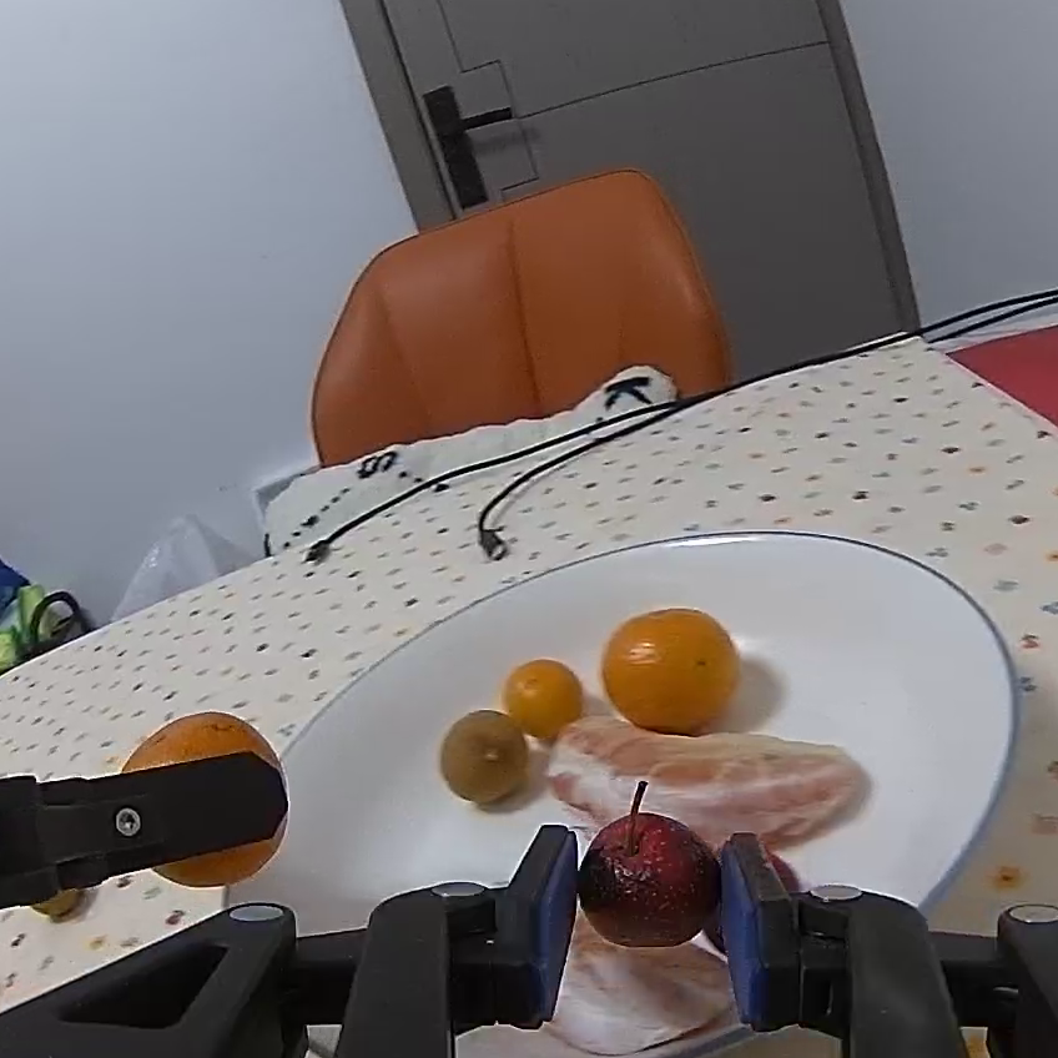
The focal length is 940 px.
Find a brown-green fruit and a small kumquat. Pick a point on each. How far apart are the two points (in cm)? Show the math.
Brown-green fruit: at (483, 756), depth: about 26.3 cm
Small kumquat: at (543, 696), depth: about 28.0 cm
Difference across the image: about 2.2 cm
Depth difference = 28.0 - 26.3 = 1.7 cm
Straight-line distance = sqrt(difference across the image^2 + depth difference^2) = sqrt(2.2^2 + 1.7^2) = 2.8 cm
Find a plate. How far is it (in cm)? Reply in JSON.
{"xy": [930, 615], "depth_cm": 24.2}
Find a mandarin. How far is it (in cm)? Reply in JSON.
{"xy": [670, 669], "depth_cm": 26.0}
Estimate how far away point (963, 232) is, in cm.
142.9
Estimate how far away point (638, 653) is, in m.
0.26
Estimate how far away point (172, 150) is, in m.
1.44
